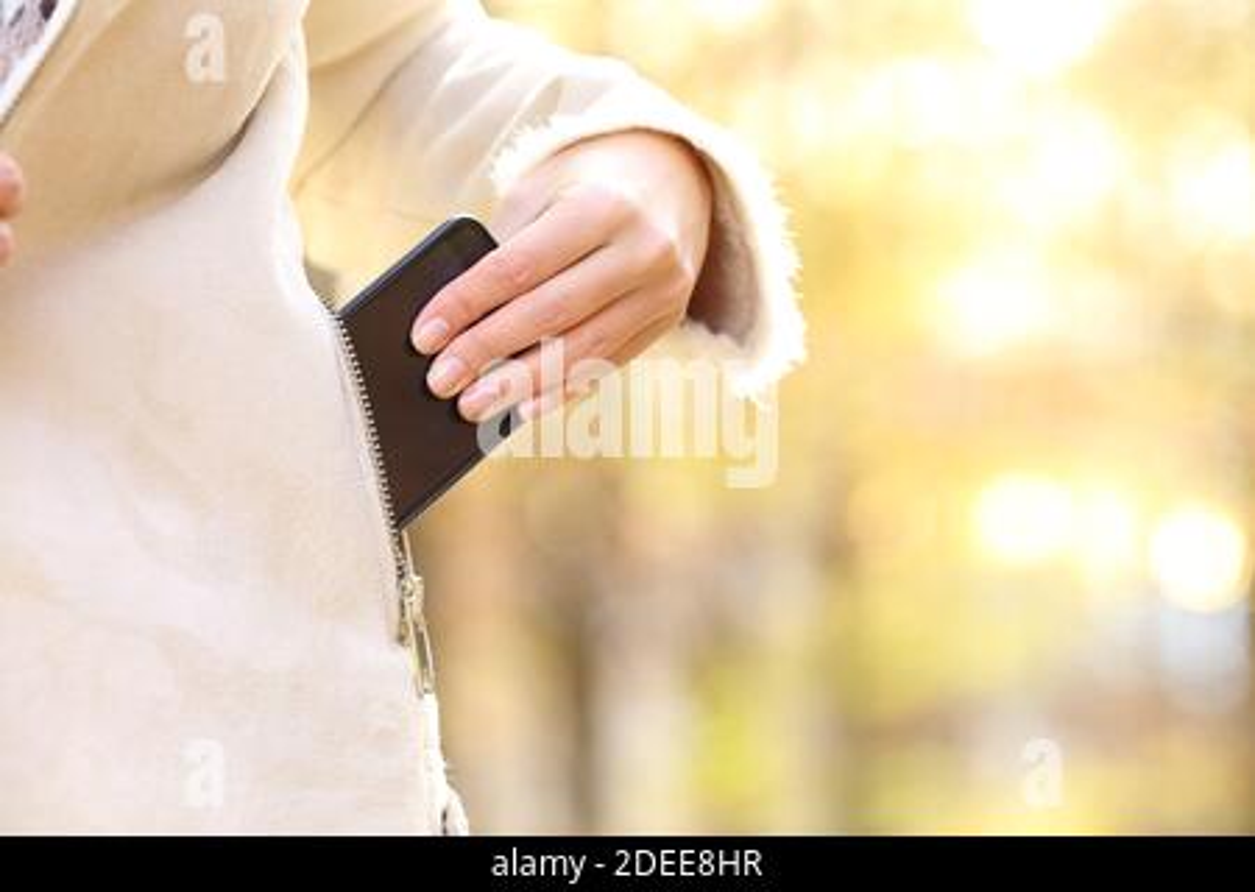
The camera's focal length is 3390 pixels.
Could you estimate how far the faux fur trim at column 734, row 232 is from the camera, in centimeters? Reply in plain English. Seen from the camera, the faux fur trim at column 734, row 232 lies at a depth of 115.3 centimeters.
So how far is the zipper at column 394, row 533 from the black smartphone at column 402, row 374, in centimeters? Reply in plain English. The distance from the zipper at column 394, row 533 to the black smartphone at column 402, row 374 is 5.9 centimeters.
